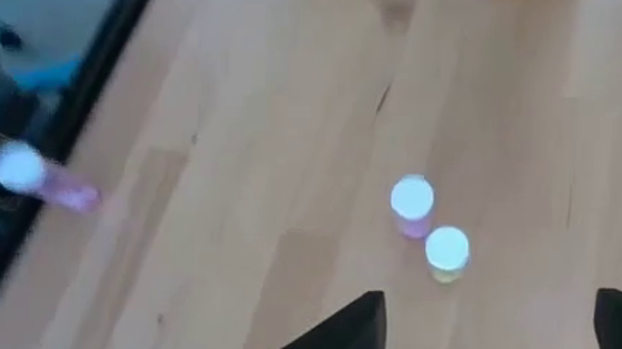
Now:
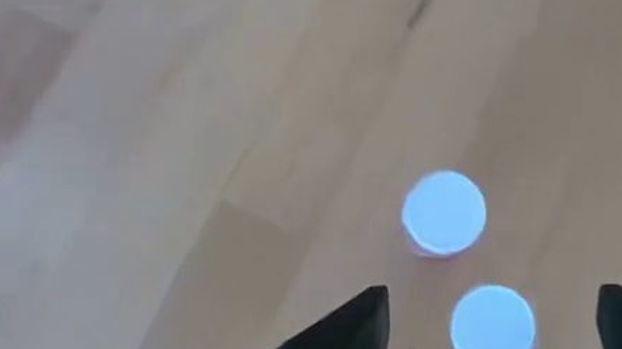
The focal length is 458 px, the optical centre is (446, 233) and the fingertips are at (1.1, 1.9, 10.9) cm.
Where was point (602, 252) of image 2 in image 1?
[515, 219]
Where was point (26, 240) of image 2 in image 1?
[175, 271]
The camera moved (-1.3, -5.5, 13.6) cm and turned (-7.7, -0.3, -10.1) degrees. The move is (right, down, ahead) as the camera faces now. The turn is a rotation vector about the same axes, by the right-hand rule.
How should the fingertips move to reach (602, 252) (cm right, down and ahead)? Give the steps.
In image 1: (515, 219)
Lens distortion: small
Without the rotation = (515, 219) rotated by (7.7, 0.3, 10.1) degrees = (525, 170)
Disparity in y = 170 − 252 = -82 px
Pixels from centre = 170 − 233 = -63 px
Depth = (focal length × move down − pixels from centre × move ahead) ÷ disparity = (458 × (-5.5) − (-63) × 13.6) ÷ (-82) = (-2519 − (-856.8)) ÷ (-82) = -1662.2 ÷ (-82) = 20.3 cm
Right of the camera = (x − centre x) × depth ÷ focal length = (602 − 446) × 20.3 ÷ 458 = 6.9 cm
Down from the camera = (y − centre y) × depth ÷ focal length = (252 − 233) × 20.3 ÷ 458 = 0.8 cm
Offset = (right, down, depth) − fingertips = (6.9, 0.8, 20.3) − (1.1, 1.9, 10.9) = (5.8, -1.1, 9.4) cm
Would closing now pinch that exact spot? no
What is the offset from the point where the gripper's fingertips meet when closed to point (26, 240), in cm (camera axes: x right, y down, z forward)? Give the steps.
In image 1: (175, 271)
Lens distortion: small
Without the rotation = (175, 271) rotated by (7.7, 0.3, 10.1) degrees = (180, 162)
Disparity in x = 180 − 26 = 154 px
Pixels from centre = 180 − 446 = -266 px
Depth = (focal length × move right − pixels from centre × move ahead) ÷ disparity = (458 × (-1.3) − (-266) × 13.6) ÷ 154 = (-595.4 − (-3617.6)) ÷ 154 = 3022.2 ÷ 154 = 19.6 cm
Right of the camera ≈ -18.3 cm
Down from the camera ≈ 0.3 cm
Offset = (right, down, depth) − fingertips = (-18.3, 0.3, 19.6) − (1.1, 1.9, 10.9) = (-19.4, -1.6, 8.7) cm
Would closing now pinch that exact spot? no
